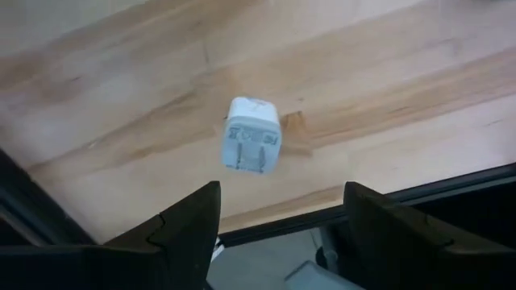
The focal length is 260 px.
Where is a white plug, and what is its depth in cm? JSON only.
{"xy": [251, 144], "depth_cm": 14.7}
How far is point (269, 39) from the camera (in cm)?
15.5
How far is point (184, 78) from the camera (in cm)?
16.6
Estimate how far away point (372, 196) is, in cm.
8.9
